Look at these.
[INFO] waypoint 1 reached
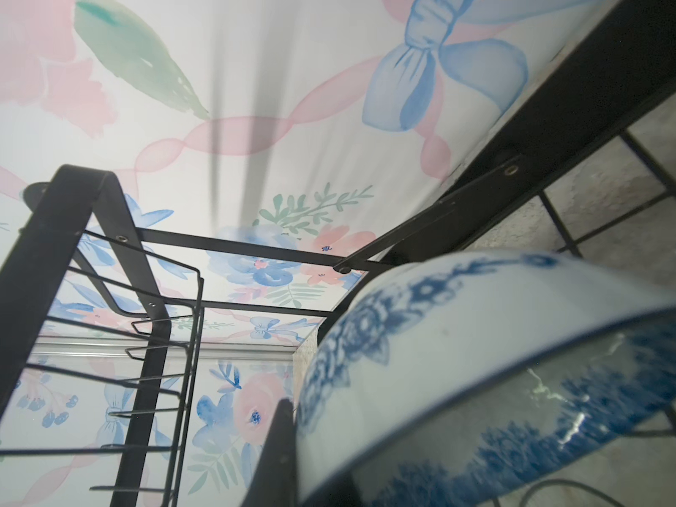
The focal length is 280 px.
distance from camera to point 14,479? Point 14,479 sits about 44.0cm away.
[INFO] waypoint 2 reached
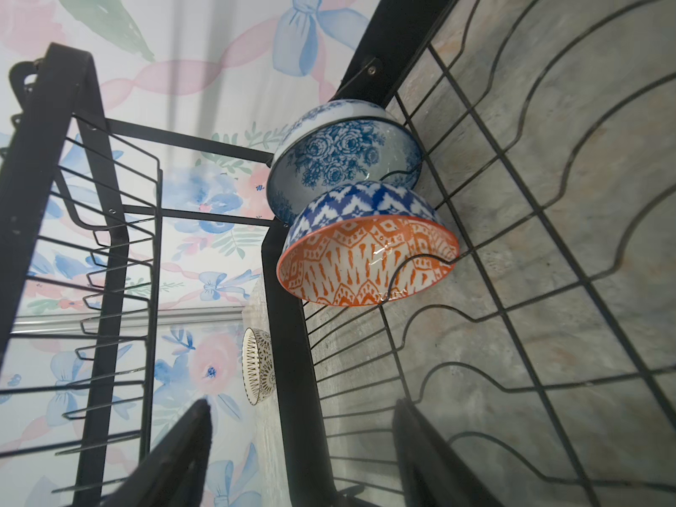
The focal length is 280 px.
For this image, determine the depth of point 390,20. It's 21.7cm away.
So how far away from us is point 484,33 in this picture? Looks like 20.1cm.
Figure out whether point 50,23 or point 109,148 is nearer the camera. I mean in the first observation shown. That's point 50,23.
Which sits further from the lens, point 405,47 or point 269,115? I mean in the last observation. Point 269,115 is more distant.
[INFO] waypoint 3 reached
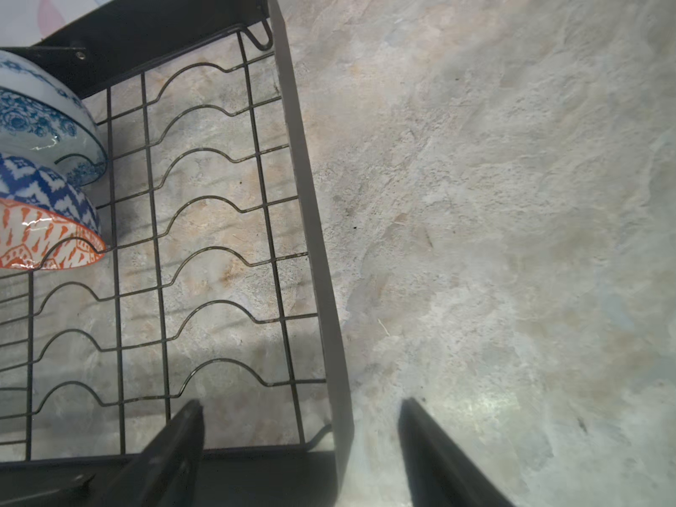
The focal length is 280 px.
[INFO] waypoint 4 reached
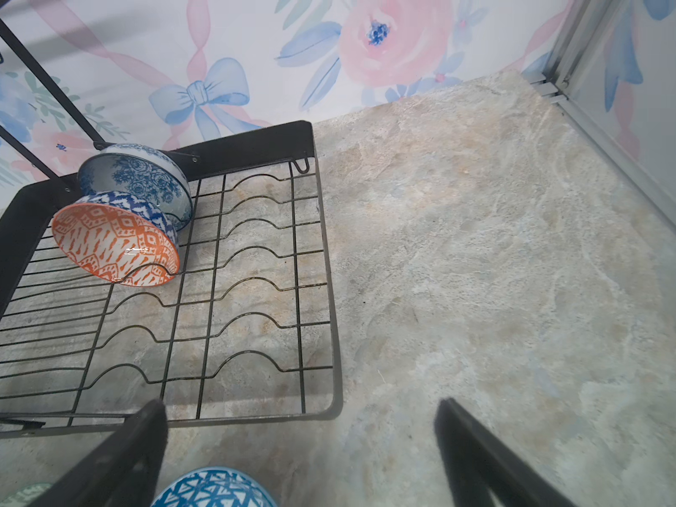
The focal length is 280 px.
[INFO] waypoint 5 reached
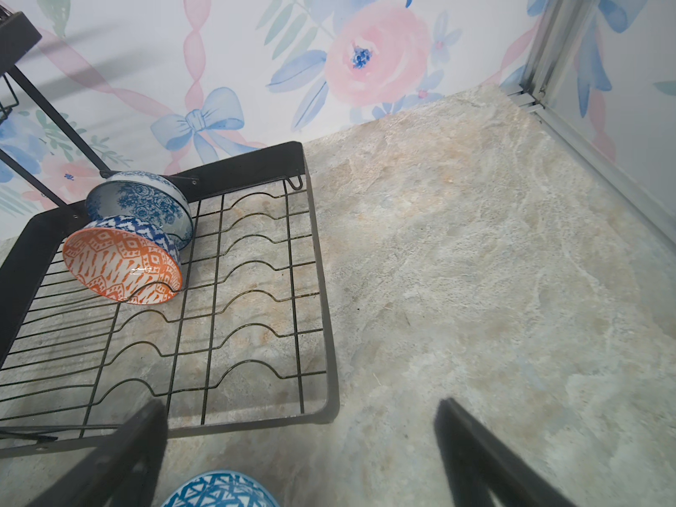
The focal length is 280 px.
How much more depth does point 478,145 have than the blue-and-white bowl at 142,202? By about 6.6cm.
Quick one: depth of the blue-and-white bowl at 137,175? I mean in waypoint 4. Around 32.8cm.
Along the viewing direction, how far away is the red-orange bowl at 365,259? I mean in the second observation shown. The depth is 24.6cm.
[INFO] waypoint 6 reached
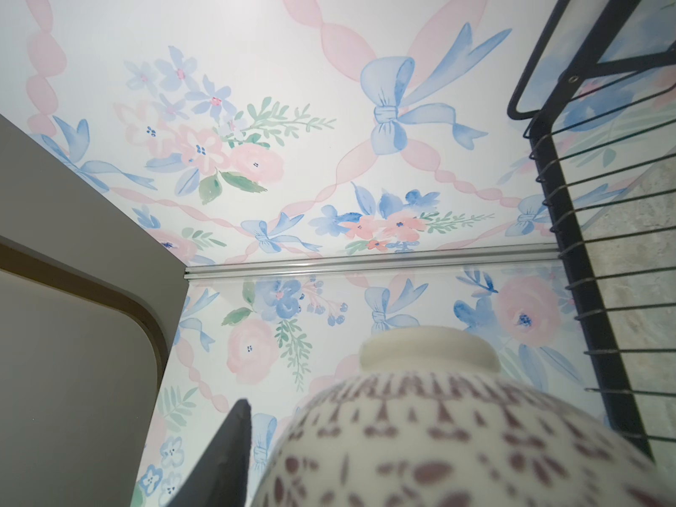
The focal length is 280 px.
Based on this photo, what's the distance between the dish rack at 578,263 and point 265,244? Straight line: 58.2cm.
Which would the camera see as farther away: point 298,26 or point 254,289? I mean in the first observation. Point 254,289 is farther.
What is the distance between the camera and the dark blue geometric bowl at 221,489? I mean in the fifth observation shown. I'd estimate 18.1cm.
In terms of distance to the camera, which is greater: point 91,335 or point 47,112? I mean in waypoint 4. Point 47,112 is further away.
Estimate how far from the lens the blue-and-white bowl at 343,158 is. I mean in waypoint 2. Depth: 26.0cm.
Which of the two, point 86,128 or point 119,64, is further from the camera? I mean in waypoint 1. point 86,128
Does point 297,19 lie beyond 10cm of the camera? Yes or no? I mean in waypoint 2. Yes.
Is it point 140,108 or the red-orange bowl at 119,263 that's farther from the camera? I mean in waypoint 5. My answer is point 140,108.
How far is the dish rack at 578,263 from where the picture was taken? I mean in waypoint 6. Around 25.3cm.
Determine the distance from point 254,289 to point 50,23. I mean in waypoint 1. Straight line: 36.3cm.
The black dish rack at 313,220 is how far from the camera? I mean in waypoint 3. It's about 20.4cm away.
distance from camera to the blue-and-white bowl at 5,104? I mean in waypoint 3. Roughly 15.5cm.
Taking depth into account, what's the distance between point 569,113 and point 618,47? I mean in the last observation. approx 17.3cm
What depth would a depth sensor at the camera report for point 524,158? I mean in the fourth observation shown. Approximately 35.6cm.
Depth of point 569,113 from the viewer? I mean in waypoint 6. Somewhere near 40.7cm.
